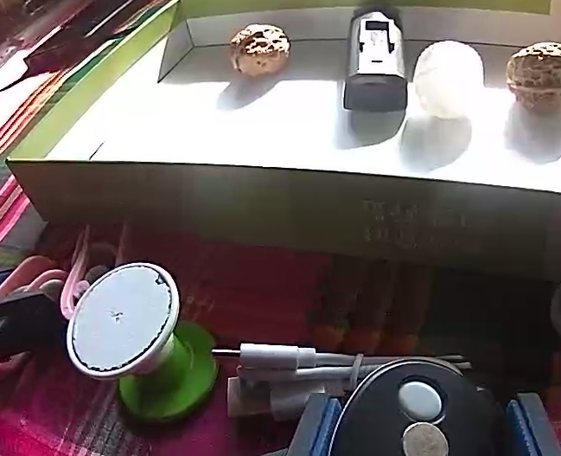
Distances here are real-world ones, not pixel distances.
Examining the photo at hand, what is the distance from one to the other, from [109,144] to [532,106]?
195mm

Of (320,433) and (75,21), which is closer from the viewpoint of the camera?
(320,433)

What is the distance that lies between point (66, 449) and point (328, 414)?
90 mm

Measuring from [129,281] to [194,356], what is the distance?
0.096 ft

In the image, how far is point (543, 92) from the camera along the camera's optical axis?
0.592ft

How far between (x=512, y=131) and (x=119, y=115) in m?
0.190

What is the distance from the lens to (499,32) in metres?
0.231

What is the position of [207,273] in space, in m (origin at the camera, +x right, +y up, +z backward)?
(-0.025, -0.015, -0.178)

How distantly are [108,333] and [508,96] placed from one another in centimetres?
17.8

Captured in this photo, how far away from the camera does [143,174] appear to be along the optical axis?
0.173 meters

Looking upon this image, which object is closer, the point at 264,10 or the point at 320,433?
the point at 320,433

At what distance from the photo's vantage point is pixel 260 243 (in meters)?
0.177

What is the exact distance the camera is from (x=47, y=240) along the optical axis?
0.219 m

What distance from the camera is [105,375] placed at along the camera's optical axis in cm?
12.1

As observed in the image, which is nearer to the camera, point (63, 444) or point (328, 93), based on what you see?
point (63, 444)

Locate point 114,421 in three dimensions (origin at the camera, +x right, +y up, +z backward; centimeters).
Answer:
(-5.2, -5.5, -14.8)

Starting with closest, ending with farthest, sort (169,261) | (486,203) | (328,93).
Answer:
(486,203) → (169,261) → (328,93)

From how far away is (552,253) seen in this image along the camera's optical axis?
13.0cm

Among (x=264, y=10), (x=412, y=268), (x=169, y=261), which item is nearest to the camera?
(x=412, y=268)

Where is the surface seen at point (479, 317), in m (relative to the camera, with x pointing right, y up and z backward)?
(0.055, -0.025, -0.138)

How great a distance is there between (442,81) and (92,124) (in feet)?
0.535

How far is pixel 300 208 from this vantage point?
15.6 cm

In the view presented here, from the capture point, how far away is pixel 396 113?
0.213 metres
